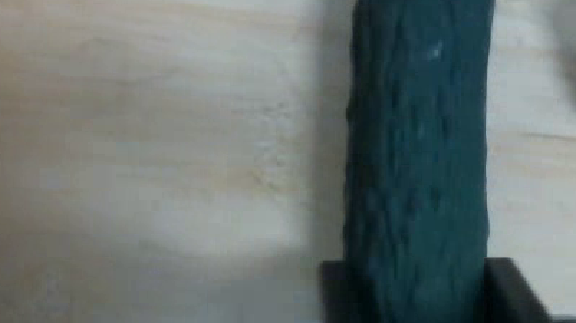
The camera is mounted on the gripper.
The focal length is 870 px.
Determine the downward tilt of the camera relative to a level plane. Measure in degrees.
76 deg

